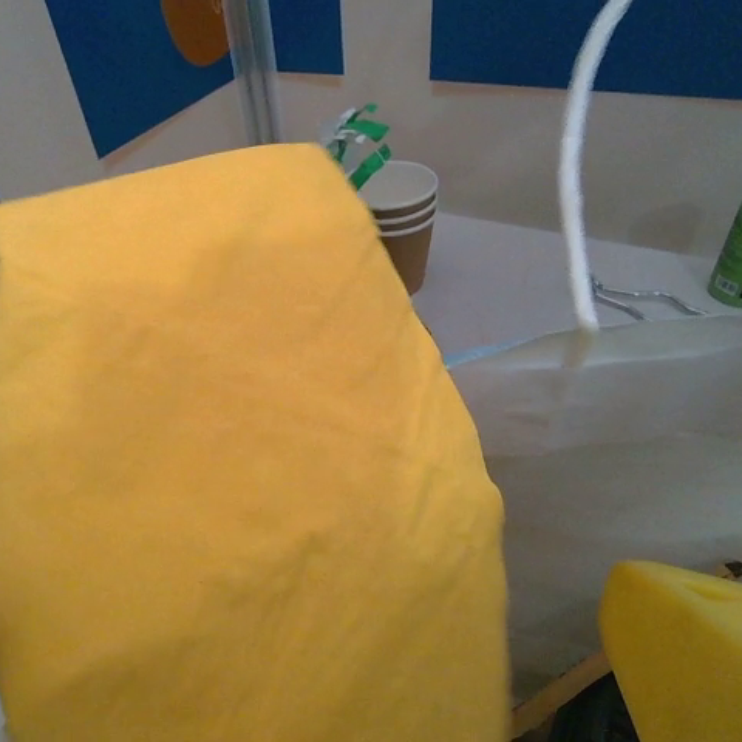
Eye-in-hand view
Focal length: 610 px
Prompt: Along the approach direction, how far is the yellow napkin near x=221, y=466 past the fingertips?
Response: Estimated 2.3cm.

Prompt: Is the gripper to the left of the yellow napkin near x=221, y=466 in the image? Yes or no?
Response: No.

